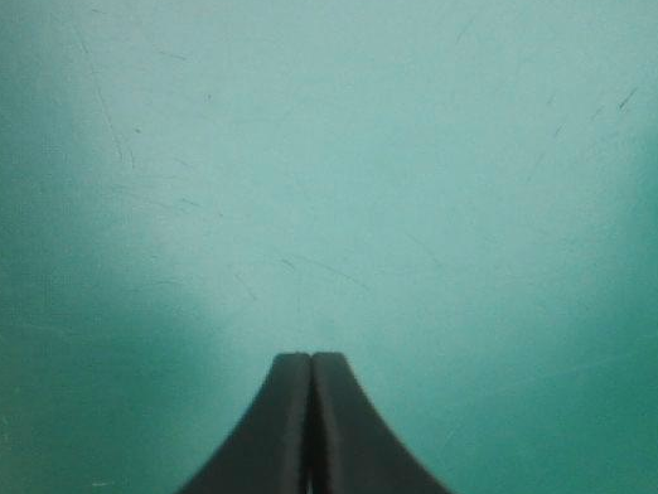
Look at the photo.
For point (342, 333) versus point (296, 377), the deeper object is point (342, 333).
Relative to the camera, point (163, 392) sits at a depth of 29.8 centimetres.
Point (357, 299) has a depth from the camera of 32.9 centimetres.
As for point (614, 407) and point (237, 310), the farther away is point (614, 407).
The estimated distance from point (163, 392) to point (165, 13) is 19.2 centimetres.
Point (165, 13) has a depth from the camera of 32.0 centimetres.
